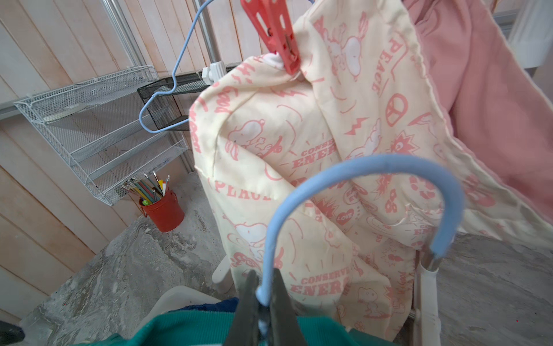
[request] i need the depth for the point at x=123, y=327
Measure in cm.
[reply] That's 43.8 centimetres.
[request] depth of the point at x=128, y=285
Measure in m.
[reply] 0.521 metres from the camera.
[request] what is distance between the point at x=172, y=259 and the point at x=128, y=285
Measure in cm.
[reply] Estimated: 12.1 centimetres.
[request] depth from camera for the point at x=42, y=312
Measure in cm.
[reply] Looks like 51.2 centimetres.
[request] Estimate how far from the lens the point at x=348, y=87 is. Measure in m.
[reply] 0.158 metres or so.
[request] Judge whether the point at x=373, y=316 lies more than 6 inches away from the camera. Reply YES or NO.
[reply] YES
